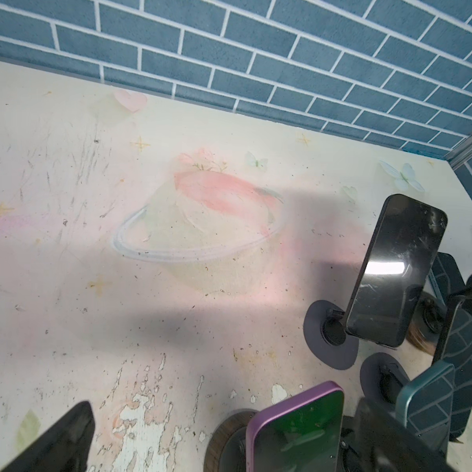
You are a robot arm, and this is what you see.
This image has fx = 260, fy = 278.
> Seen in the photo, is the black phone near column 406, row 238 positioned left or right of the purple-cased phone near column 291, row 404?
right
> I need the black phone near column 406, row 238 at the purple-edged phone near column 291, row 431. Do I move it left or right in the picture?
left
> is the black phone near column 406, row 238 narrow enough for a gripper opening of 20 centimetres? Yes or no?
yes
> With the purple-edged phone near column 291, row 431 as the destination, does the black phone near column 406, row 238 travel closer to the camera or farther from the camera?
closer
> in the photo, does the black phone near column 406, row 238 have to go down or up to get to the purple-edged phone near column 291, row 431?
down
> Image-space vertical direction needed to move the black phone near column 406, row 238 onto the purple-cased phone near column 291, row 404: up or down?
down
